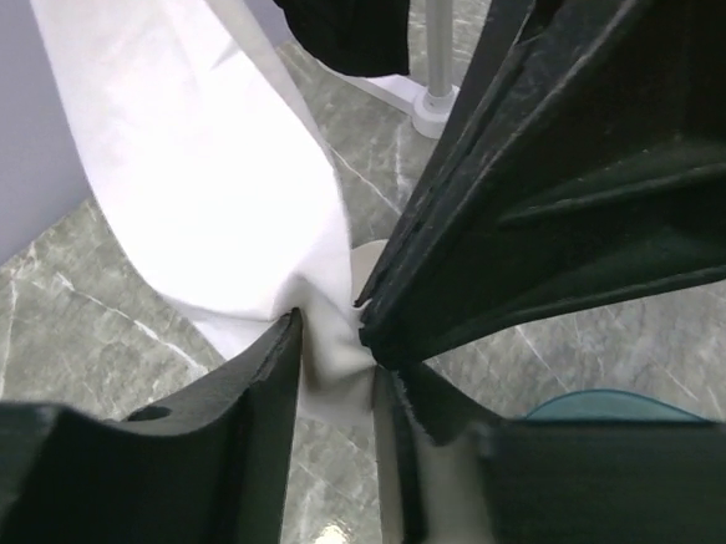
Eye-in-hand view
distance from camera to the spot at pixel 717,257: 0.099 m
point-to-point distance the spot at pixel 717,257–the spot at pixel 563,284: 0.031 m
depth of the spot at pixel 137,194: 0.178 m
the spot at pixel 631,402 to the spot at pixel 305,61 straight line: 0.521 m
closer to viewer the spot at pixel 631,402 vs the spot at pixel 631,57: the spot at pixel 631,57
